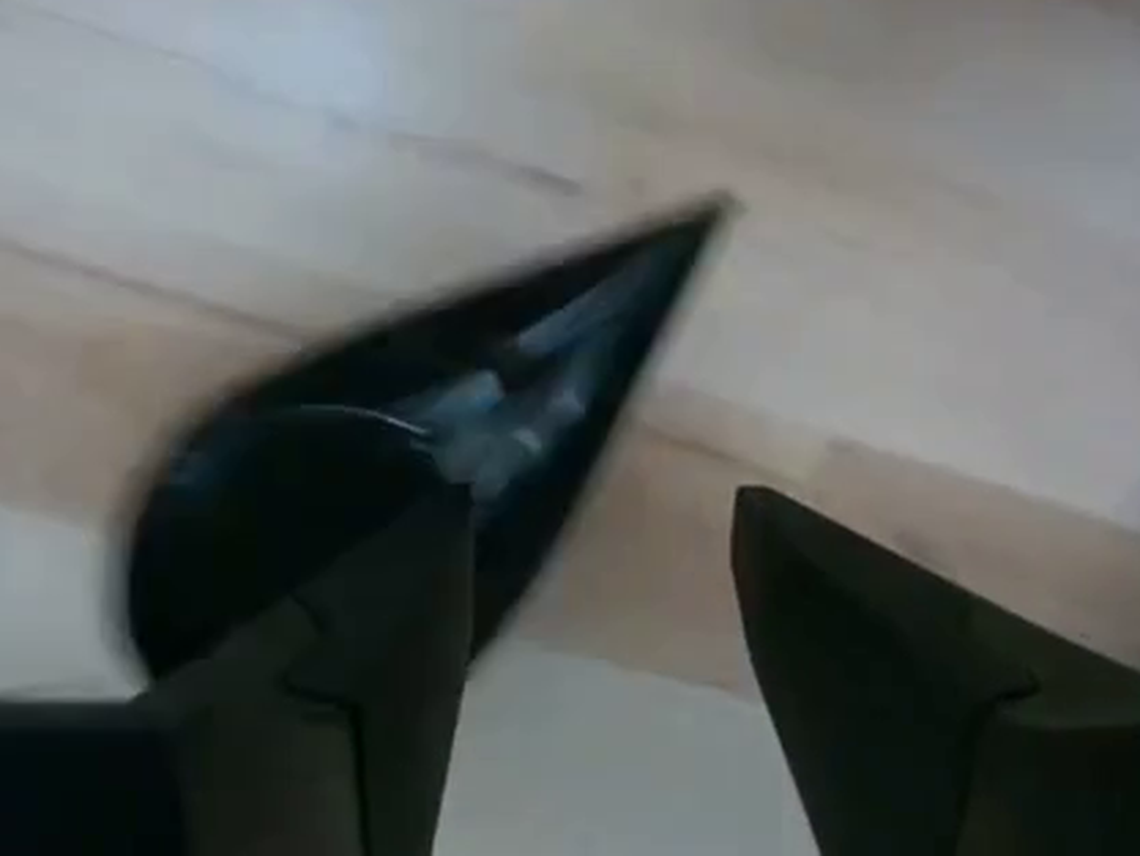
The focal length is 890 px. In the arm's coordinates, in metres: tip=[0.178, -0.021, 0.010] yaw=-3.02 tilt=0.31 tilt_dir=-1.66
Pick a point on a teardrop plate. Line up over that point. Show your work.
Teardrop plate: pixel (463, 378)
Spot straight below the gripper: (583, 488)
Offset right in the image ~ -0.017 m
Offset up in the image ~ 0.016 m
Image right, in the arm's axes = (cos(yaw), sin(yaw)) = (cos(-3.02), sin(-3.02)) = (-0.993, -0.121)
Image up, in the arm's axes = (-sin(yaw), cos(yaw)) = (0.121, -0.993)
Move = offset right * image right + offset up * image up = -0.017 * (-0.993, -0.121) + 0.016 * (0.121, -0.993) = (0.019, -0.014) m
Target = tip + move = (0.178, -0.021) + (0.019, -0.014) = (0.197, -0.035) m
Length of the move = sqrt(0.019**2 + (-0.014)**2) = 0.024 m
Already lined up (within 0.02 m)? 0.024 >= 0.02, so no
